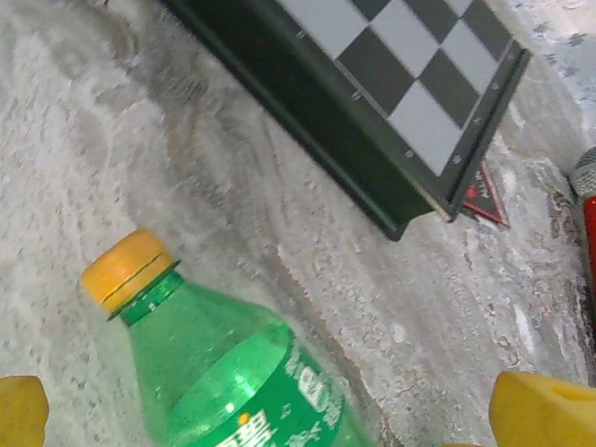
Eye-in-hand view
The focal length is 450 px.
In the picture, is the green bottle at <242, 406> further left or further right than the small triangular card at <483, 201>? left
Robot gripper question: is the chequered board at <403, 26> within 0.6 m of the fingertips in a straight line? yes
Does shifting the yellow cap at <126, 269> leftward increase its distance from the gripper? yes
